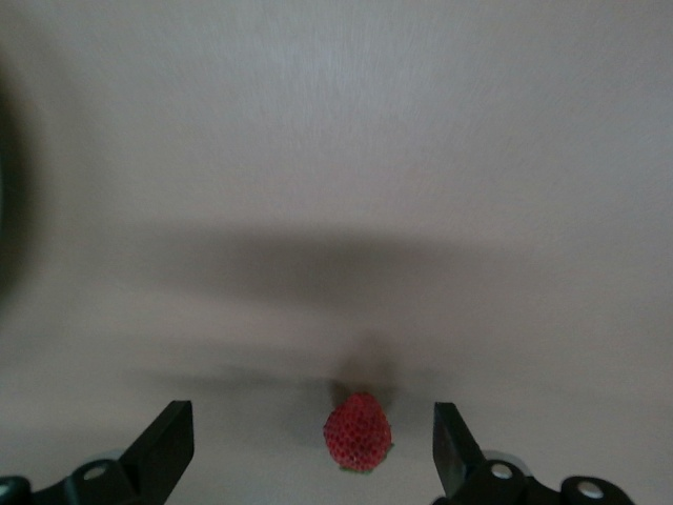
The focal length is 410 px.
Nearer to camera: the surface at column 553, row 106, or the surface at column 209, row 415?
The surface at column 553, row 106.
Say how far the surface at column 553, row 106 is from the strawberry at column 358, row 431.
About 159 mm.
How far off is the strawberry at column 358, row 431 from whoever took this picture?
About 173 mm.
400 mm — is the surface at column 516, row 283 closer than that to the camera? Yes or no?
Yes.
